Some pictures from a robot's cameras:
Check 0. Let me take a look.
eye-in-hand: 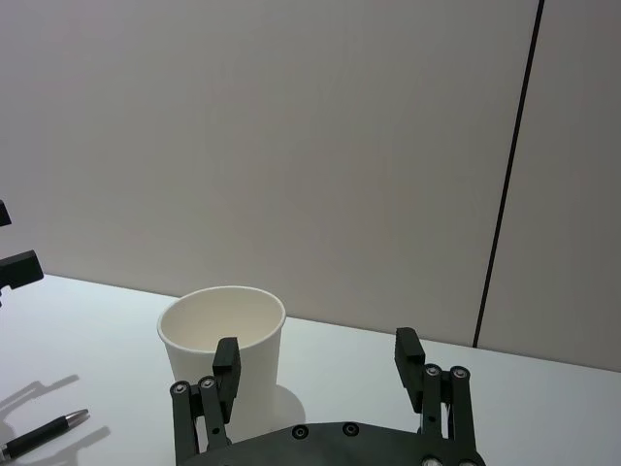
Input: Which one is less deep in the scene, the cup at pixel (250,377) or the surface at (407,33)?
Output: The cup at pixel (250,377)
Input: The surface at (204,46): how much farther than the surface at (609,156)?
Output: 0.070 metres
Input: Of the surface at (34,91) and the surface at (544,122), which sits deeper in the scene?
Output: The surface at (34,91)
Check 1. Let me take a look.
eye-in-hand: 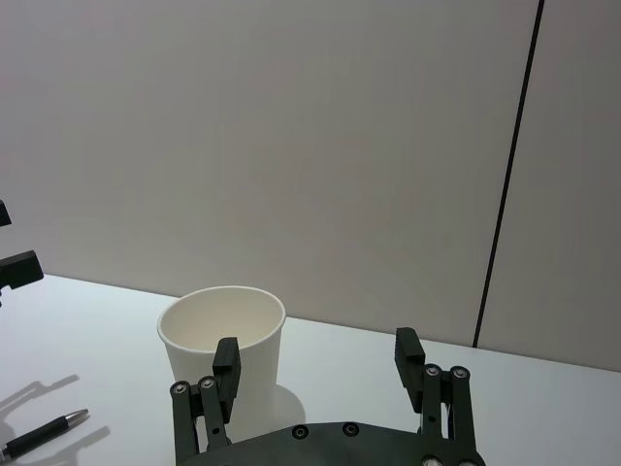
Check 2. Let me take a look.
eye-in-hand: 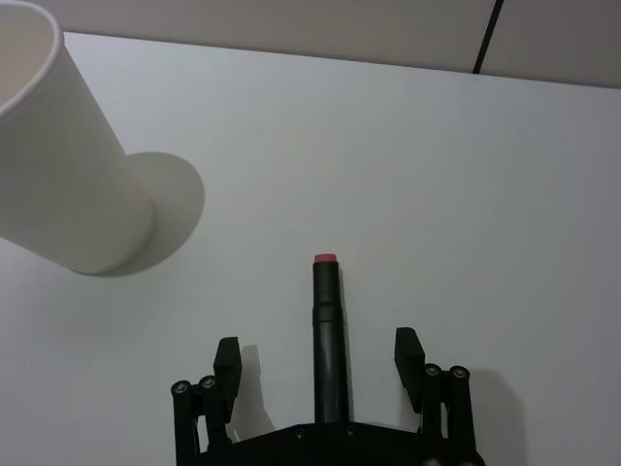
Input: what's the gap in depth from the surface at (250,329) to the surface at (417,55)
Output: 0.085 metres
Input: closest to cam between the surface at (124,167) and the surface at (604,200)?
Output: The surface at (124,167)
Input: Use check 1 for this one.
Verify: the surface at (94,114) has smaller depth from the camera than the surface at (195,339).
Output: No
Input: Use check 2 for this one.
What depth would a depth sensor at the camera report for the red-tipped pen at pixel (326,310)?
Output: 0.191 metres
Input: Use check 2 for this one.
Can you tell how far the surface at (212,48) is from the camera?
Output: 0.334 metres
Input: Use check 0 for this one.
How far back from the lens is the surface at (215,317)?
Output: 0.314 metres
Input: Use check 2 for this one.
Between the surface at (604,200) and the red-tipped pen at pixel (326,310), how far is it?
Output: 0.191 metres
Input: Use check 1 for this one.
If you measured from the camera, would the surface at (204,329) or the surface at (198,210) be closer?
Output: The surface at (204,329)
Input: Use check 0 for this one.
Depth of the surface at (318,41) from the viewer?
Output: 0.367 metres
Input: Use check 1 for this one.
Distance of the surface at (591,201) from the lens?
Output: 0.348 metres
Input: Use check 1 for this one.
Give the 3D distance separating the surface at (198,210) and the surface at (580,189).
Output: 0.409 metres
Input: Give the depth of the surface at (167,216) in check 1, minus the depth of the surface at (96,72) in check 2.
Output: 0.163 metres
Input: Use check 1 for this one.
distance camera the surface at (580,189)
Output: 0.347 metres
